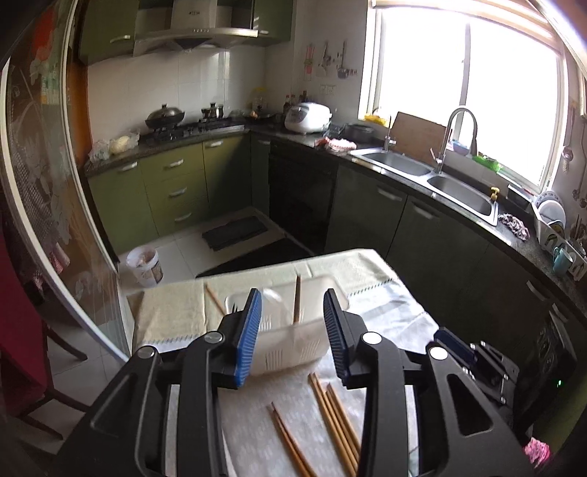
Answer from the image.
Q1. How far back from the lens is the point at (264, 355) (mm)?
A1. around 266 mm

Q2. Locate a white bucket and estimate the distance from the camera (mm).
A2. (145, 265), 1179 mm

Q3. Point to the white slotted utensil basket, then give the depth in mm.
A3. (293, 345), 267 mm

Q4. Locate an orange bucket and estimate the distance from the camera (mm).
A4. This image doesn't seem to have an orange bucket in it.

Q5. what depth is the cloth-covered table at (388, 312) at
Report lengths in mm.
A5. around 433 mm

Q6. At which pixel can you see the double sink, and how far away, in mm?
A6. (433, 176), 965 mm

